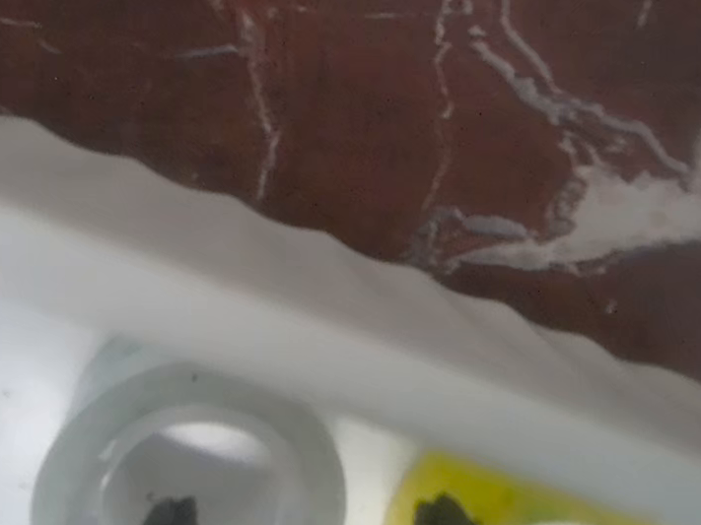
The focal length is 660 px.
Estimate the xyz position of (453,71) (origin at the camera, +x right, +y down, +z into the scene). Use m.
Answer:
(0.017, -0.030, 0.109)

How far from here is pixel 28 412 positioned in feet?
0.375

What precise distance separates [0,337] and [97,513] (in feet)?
0.104

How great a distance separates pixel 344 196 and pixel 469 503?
5.2cm

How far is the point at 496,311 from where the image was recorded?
123 millimetres

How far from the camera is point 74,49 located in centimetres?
9.9

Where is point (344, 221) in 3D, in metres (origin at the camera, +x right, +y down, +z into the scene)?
(-0.002, -0.007, 0.114)

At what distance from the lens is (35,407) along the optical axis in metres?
0.114

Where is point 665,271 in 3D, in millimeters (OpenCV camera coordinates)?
(56, 0, 126)

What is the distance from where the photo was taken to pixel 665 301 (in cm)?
12.8

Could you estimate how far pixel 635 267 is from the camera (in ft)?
0.410

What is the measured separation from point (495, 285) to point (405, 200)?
22 millimetres

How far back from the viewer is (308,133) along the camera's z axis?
109mm

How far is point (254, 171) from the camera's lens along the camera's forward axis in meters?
0.109

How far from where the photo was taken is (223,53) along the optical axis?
10.2 cm

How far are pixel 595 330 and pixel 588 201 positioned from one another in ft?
0.076
